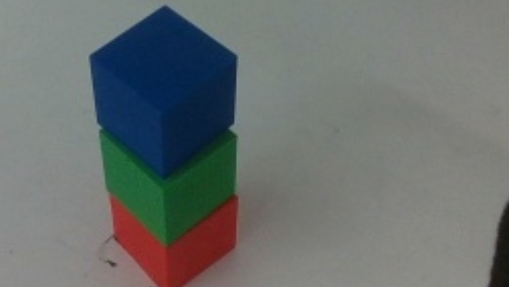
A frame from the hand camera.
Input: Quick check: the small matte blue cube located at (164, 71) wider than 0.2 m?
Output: no
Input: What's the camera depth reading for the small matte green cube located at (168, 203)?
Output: about 0.440 m
